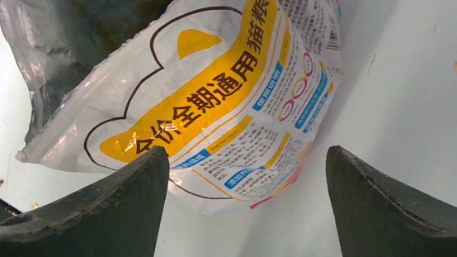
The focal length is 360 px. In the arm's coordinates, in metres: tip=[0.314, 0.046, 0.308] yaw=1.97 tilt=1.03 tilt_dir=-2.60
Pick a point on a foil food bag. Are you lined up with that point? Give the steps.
Foil food bag: at (191, 68)
Going straight down, the gripper lands at: (292, 155)
Gap right in the image ≈ -0.036 m
Gap up in the image ≈ 0.047 m
Image right, in the arm's axes = (cos(yaw), sin(yaw)) = (cos(1.97), sin(1.97)) = (-0.389, 0.921)
Image up, in the arm's axes = (-sin(yaw), cos(yaw)) = (-0.921, -0.389)
Move = gap right × image right + gap up × image up = -0.036 × (-0.389, 0.921) + 0.047 × (-0.921, -0.389) = (-0.029, -0.051) m
Target = tip + move = (0.314, 0.046) + (-0.029, -0.051) = (0.285, -0.005) m
Length of the move = √((-0.029)² + (-0.051)²) = 0.059 m
Lined up (within 0.02 m)? 0.059 ≥ 0.02, so no
